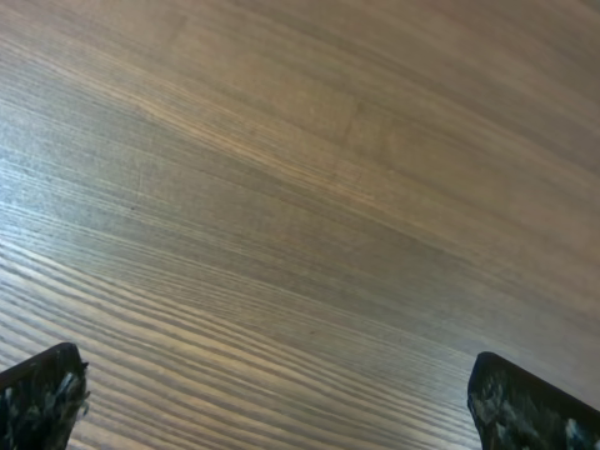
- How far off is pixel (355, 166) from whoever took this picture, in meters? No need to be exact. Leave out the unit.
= 0.35
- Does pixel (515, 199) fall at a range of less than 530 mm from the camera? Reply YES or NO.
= YES
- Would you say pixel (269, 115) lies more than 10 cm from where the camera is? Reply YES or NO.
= YES
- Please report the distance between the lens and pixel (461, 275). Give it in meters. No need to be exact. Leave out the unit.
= 0.36
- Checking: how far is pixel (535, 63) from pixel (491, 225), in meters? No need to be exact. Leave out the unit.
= 0.22
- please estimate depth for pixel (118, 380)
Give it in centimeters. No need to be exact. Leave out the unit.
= 26
